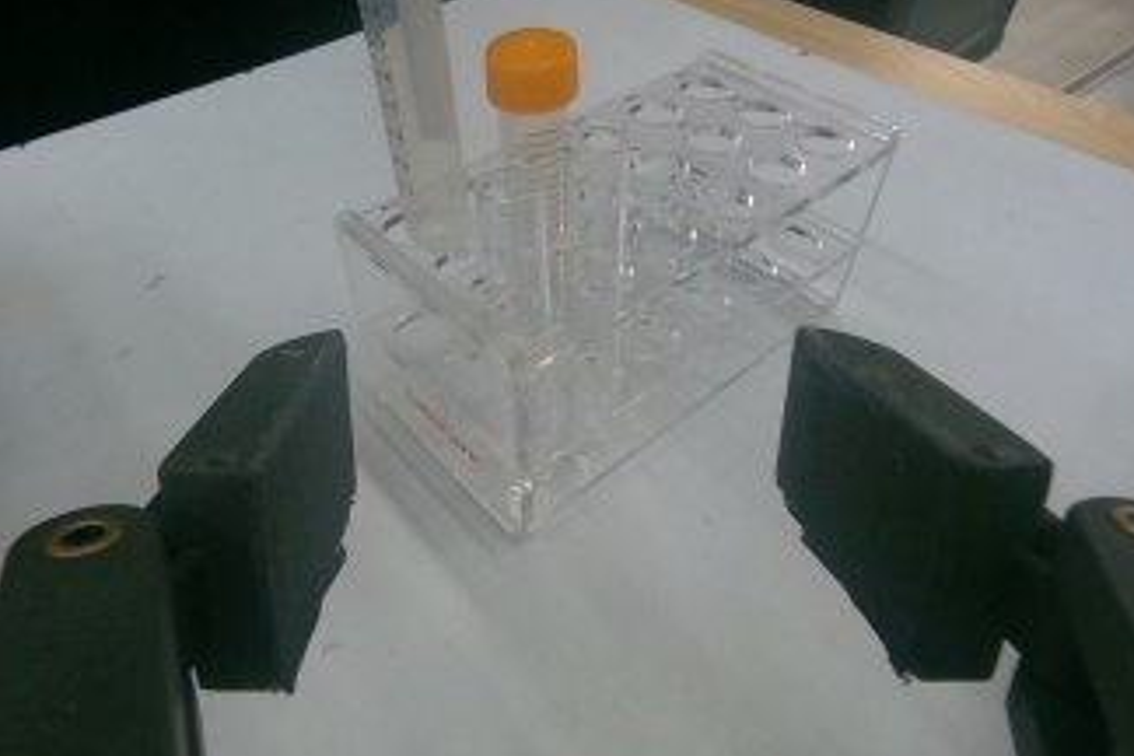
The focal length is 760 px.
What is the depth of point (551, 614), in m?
0.207
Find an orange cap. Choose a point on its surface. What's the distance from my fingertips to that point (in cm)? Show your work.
Where the fingertips would meet: pixel (573, 436), depth ≈ 11.2 cm
Orange cap: pixel (533, 54), depth ≈ 16.4 cm
Ahead = object depth - fingertip depth = 16.4 - 11.2 = 5.2 cm
Right of the fingertips ≈ -0.4 cm
Down from the fingertips ≈ -8.0 cm
Total distance = √(ahead² + right² + down²) = √(5.2² + (-0.4)² + (-8.0)²) = 9.5 cm
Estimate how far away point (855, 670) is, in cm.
19.3
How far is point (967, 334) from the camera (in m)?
0.274
